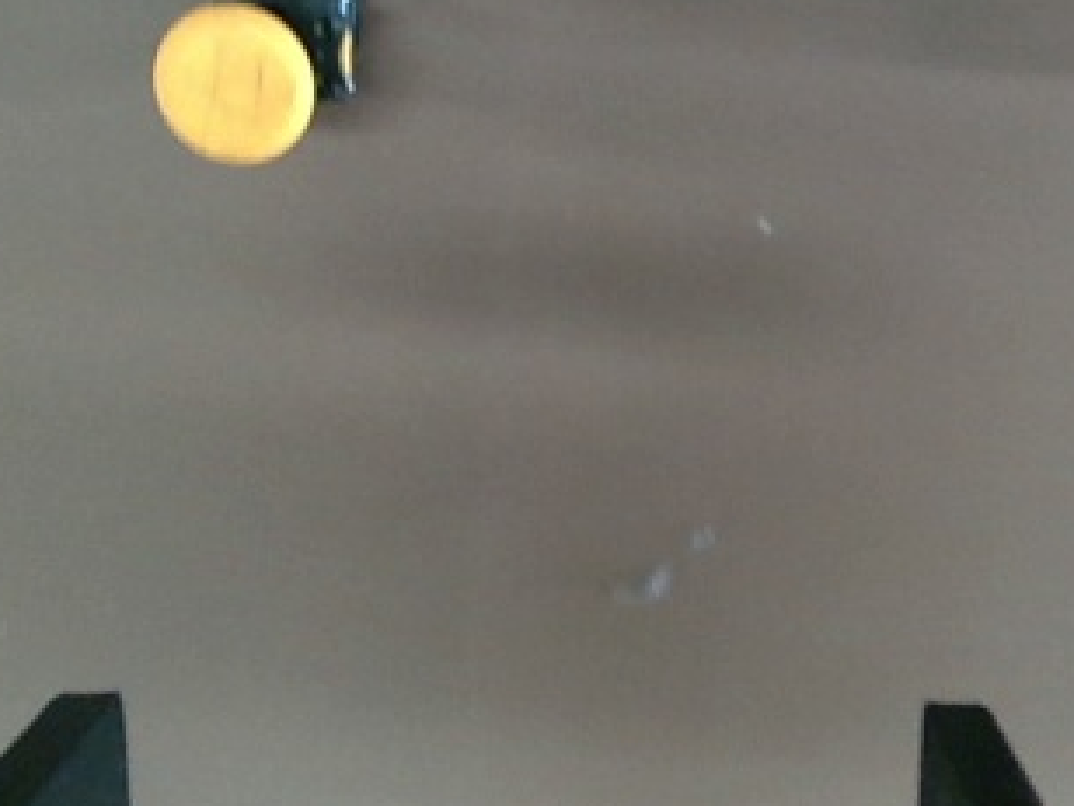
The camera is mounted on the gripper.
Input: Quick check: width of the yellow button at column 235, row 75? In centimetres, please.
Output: My estimate is 3.8 cm.
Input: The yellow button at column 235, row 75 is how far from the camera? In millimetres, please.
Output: It's roughly 324 mm from the lens.
